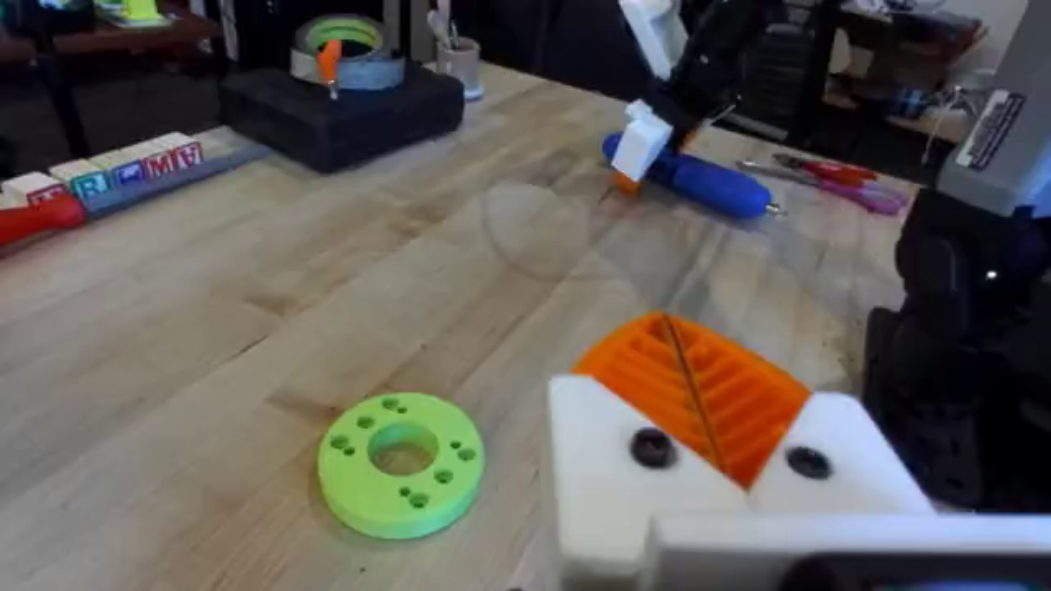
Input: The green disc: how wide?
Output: about 8.6 cm
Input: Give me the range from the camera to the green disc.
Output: about 34.2 cm
